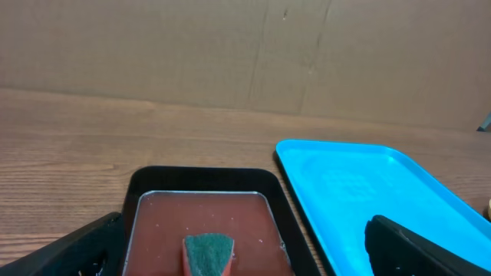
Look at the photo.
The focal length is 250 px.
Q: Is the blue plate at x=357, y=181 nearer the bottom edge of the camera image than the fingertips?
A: no
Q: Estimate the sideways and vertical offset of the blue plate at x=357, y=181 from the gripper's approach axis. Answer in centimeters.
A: right: 19.7 centimeters, down: 19.1 centimeters
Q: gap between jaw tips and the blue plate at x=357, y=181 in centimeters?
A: approximately 40.2 centimeters
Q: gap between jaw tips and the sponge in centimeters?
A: approximately 17.2 centimeters
